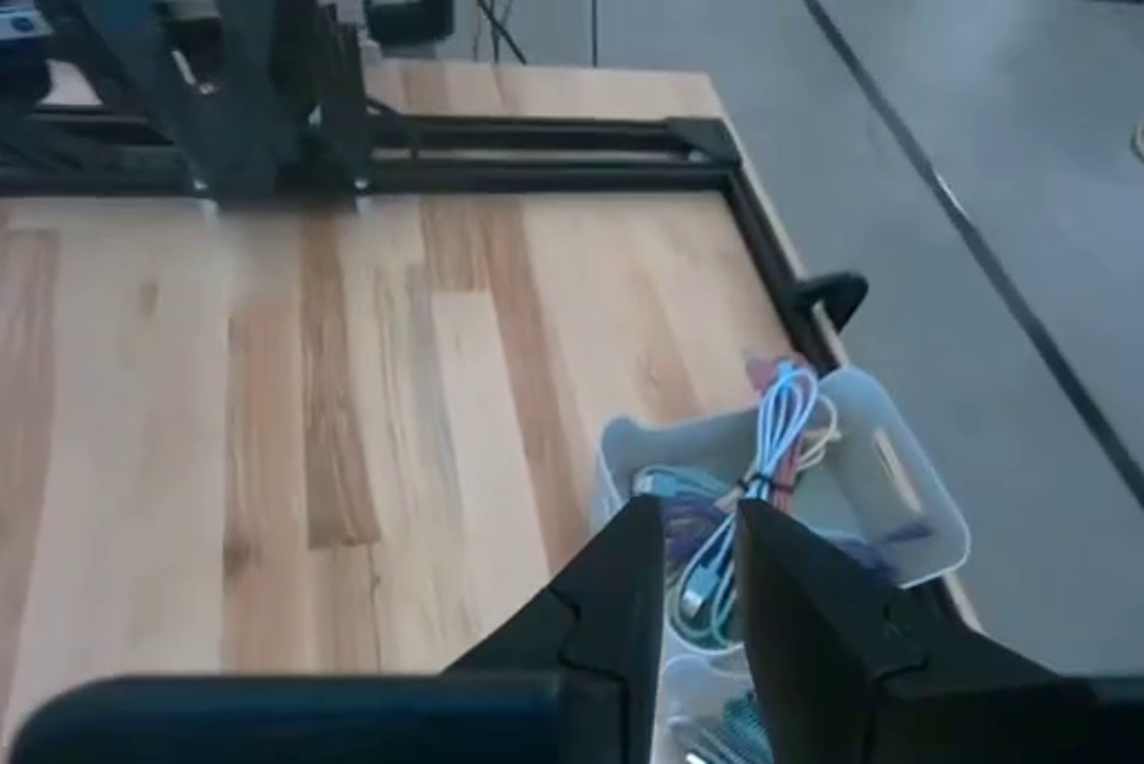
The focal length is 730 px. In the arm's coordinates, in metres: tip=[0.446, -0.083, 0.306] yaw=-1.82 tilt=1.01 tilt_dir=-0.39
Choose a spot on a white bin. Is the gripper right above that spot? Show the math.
White bin: pixel (875, 500)
Going straight down, the gripper lands: below the picture
Offset right in the picture ≈ 0.212 m
Offset up in the picture ≈ 0.179 m
Picture right, in the arm's axes = (cos(yaw), sin(yaw)) = (cos(-1.82), sin(-1.82)) = (-0.247, -0.969)
Picture up, in the arm's axes = (-sin(yaw), cos(yaw)) = (0.969, -0.247)
Move = offset right × picture right + offset up × picture up = 0.212 × (-0.247, -0.969) + 0.179 × (0.969, -0.247) = (0.121, -0.250) m
New position = tip + move = (0.446, -0.083) + (0.121, -0.250) = (0.567, -0.333) m
Length of the move = √(0.121² + (-0.250)²) = 0.278 m
Lined up (within 0.02 m)? 0.278 ≥ 0.02, so no
